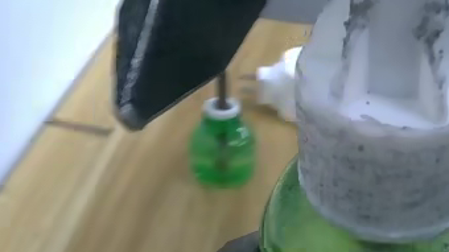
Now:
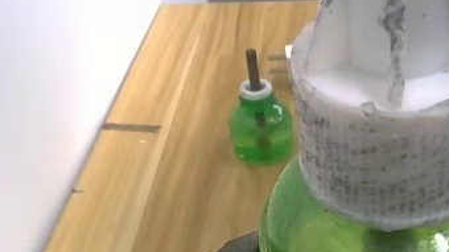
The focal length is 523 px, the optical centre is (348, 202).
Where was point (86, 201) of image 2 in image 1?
[16, 200]
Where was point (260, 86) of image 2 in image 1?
[227, 106]
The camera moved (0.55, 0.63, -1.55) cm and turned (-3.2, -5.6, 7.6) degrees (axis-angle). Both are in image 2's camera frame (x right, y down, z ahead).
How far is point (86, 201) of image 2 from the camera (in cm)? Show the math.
Same point in image 1: (16, 200)
Lens distortion: too large to triangulate
Estimated depth ≈ 34.5 cm
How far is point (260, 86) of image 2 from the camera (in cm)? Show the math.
Same point in image 1: (227, 106)
Lens distortion: small
Without the rotation = (227, 106) rotated by (3.2, 5.6, -7.6) degrees = (265, 91)
Parallax in x = 265 - 260 = 5 px, too small to triangulate
Estimated depth ≈ 34.8 cm
